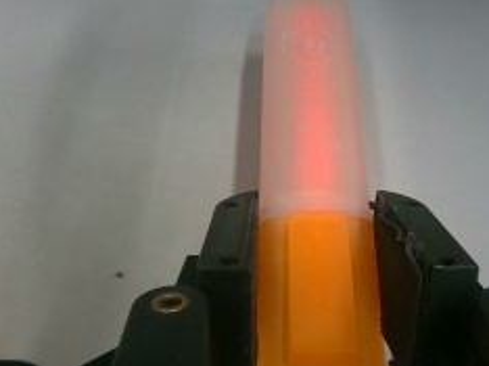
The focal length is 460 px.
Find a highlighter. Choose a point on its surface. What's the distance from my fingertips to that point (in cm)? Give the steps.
Where the fingertips would meet: pixel (312, 246), depth ≈ 11.4 cm
Highlighter: pixel (318, 308), depth ≈ 7.6 cm
Ahead = object depth - fingertip depth = 7.6 - 11.4 = -3.8 cm
Right of the fingertips ≈ -0.2 cm
Down from the fingertips ≈ 0.8 cm
Total distance = sqrt(ahead^2 + right^2 + down^2) = sqrt((-3.8)^2 + (-0.2)^2 + 0.8^2) = 3.9 cm
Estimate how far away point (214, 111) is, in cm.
15.5
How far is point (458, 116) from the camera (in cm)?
15.5
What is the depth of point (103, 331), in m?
0.120
